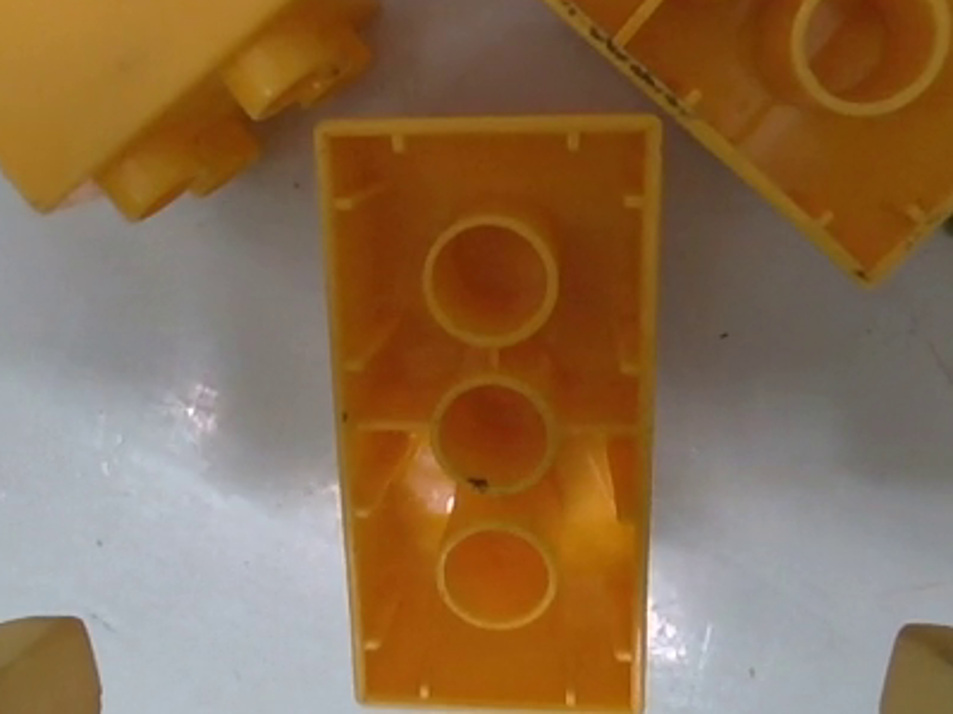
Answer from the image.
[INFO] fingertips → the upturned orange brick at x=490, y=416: 1 in
